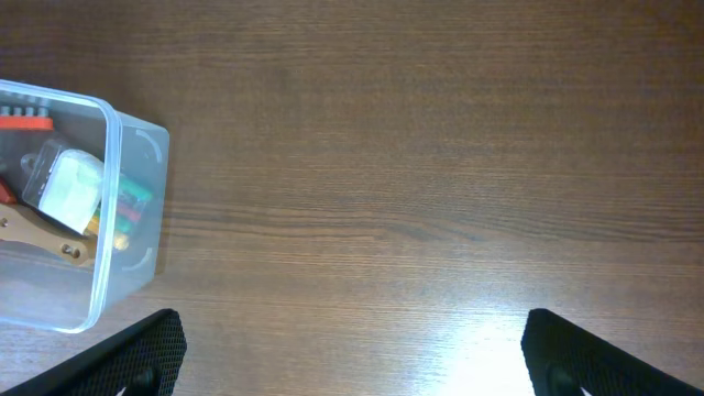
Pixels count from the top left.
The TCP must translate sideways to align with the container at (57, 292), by 0.316 metres to the left.
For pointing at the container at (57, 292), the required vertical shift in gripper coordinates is down.
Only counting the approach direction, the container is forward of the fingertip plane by 0.230 metres.
